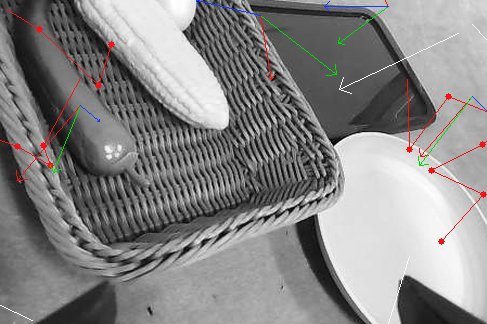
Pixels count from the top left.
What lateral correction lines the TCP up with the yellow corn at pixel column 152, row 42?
left: 70 millimeters
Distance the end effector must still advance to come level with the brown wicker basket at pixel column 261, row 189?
229 millimeters
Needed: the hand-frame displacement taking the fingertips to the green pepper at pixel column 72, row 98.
left: 109 millimeters, up: 12 millimeters, forward: 177 millimeters
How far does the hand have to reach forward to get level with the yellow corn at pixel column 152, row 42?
225 millimeters
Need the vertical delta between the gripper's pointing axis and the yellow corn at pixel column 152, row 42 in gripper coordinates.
up: 39 millimeters
